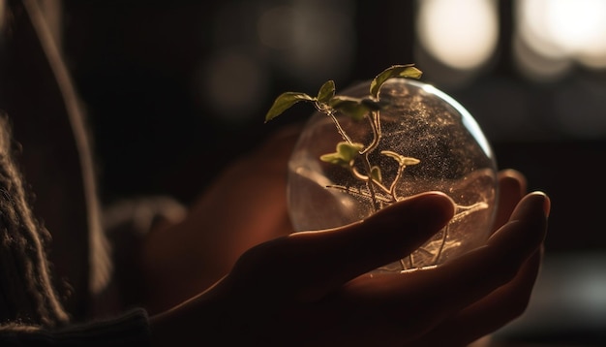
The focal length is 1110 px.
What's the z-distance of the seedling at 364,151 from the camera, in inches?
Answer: 20.0 inches
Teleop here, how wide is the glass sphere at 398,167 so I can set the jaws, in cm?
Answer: 9.7 centimetres
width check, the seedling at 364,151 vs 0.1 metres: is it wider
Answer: no
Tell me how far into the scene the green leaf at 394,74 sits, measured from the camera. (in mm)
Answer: 498 millimetres
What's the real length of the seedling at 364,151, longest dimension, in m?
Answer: 0.092 metres
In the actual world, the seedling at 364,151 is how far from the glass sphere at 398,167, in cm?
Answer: 1.7 centimetres
